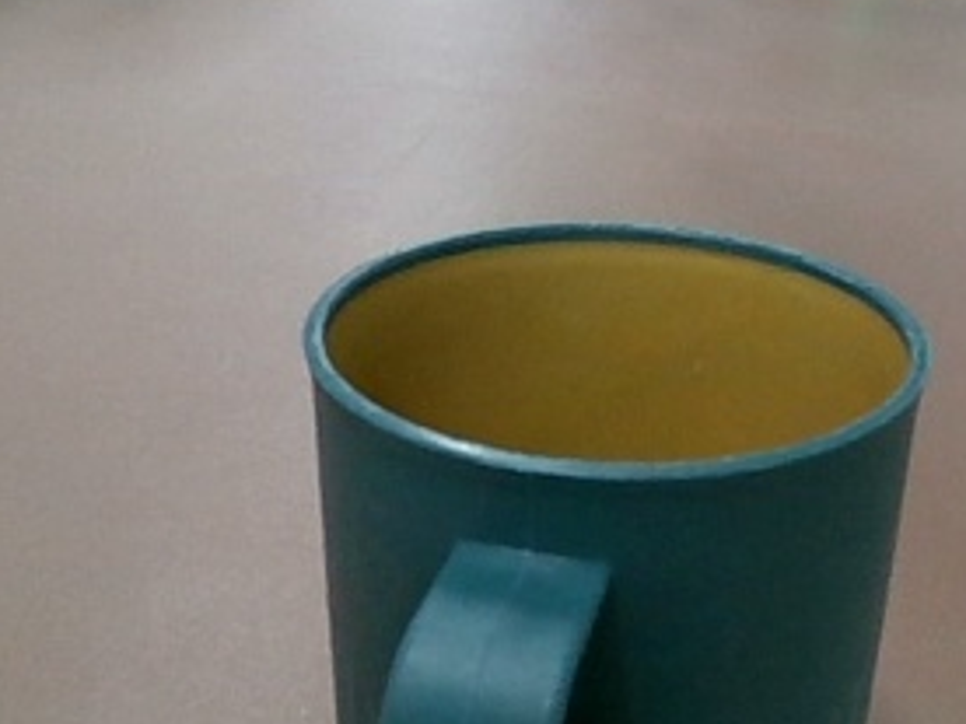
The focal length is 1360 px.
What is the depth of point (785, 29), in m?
1.095
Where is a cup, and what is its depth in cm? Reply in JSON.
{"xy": [624, 550], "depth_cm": 14.8}
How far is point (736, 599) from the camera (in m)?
0.153
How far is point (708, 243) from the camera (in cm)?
21.0
